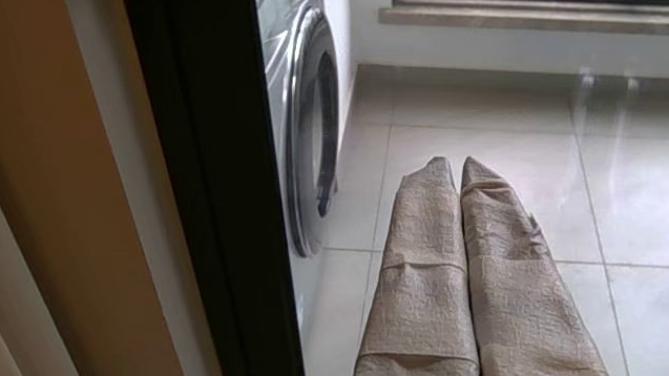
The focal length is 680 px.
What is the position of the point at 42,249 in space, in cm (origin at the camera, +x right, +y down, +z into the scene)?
(-27.3, 6.0, 67.1)

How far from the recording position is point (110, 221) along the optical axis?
25.23 inches

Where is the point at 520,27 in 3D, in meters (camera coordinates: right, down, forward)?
(0.546, -0.465, 1.994)

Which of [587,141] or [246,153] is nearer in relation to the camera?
[246,153]

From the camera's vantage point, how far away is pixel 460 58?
2096 mm

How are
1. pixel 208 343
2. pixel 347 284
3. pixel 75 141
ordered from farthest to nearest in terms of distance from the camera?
pixel 347 284 → pixel 208 343 → pixel 75 141

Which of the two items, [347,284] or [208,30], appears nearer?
[208,30]

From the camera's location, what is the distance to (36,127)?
588 millimetres

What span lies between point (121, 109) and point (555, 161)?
1.442 m

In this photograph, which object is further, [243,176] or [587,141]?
[587,141]

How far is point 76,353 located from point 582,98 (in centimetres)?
166.7

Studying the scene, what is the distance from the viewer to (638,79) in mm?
2027

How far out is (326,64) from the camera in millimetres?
1399

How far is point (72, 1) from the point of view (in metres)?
0.531

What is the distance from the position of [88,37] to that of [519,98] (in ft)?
5.421

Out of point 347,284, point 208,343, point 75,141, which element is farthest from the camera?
point 347,284

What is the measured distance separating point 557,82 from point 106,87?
1.743 meters

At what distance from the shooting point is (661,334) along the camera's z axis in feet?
4.642

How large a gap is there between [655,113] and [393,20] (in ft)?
2.684

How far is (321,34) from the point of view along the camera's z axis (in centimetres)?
130.6

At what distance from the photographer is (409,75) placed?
2130 mm

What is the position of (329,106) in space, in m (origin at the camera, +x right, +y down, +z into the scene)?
(-0.007, -0.166, 1.462)

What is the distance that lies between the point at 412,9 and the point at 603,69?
1.981ft
